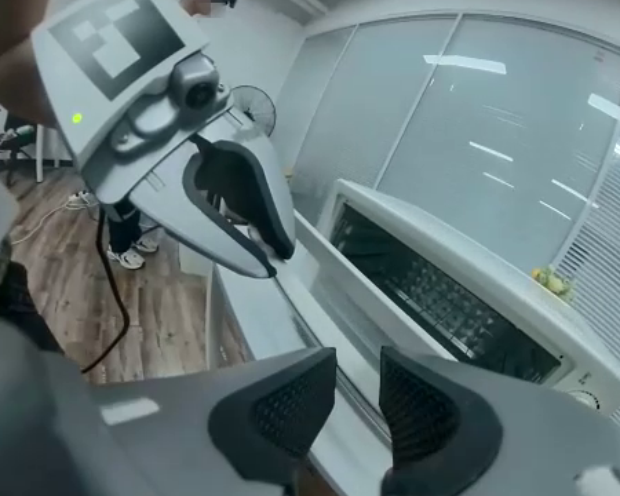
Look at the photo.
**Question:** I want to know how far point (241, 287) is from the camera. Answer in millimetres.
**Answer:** 429 mm

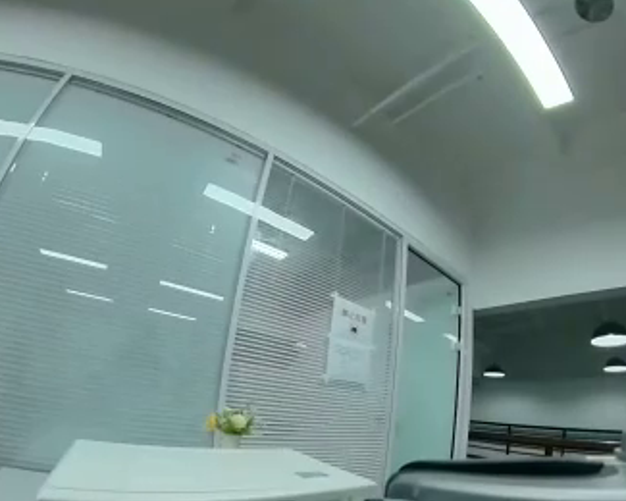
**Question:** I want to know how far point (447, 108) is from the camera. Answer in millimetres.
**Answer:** 2410 mm

